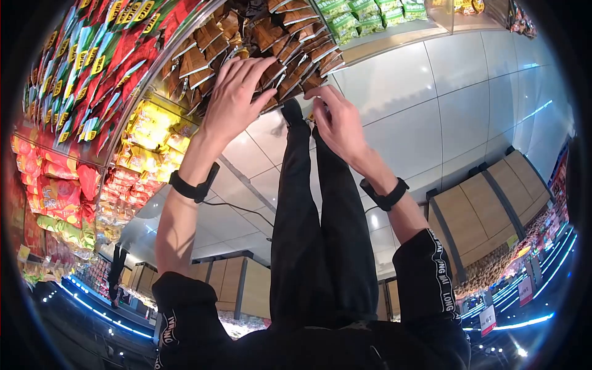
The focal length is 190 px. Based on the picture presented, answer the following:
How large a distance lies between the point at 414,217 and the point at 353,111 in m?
0.216

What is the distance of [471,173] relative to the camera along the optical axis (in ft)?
4.130

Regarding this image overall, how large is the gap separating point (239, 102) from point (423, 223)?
372 millimetres

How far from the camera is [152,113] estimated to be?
0.285m

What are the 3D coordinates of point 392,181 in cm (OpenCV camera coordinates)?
(17.0, -0.6, 29.5)

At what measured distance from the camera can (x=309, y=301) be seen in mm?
436

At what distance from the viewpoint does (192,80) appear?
0.874 ft

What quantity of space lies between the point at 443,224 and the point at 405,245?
1.340m

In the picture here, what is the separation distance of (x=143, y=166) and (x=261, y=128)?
80.8 cm

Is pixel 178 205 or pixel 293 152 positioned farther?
pixel 293 152

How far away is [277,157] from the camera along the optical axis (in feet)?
4.091

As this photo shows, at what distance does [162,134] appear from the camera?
34.7 centimetres

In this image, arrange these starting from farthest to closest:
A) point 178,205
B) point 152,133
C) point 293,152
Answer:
point 293,152 → point 152,133 → point 178,205

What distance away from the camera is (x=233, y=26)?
23.4cm

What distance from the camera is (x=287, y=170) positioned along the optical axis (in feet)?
2.594

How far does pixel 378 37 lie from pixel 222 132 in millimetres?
386

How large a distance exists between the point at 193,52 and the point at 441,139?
1516mm

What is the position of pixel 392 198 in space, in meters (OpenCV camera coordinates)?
(0.171, 0.024, 0.294)

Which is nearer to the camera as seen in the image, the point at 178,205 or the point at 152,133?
the point at 178,205

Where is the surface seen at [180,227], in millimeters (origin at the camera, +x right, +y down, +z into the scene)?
(-181, 69, 257)

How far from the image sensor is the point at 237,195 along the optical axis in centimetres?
153.4

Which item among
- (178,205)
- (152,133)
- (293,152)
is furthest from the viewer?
(293,152)
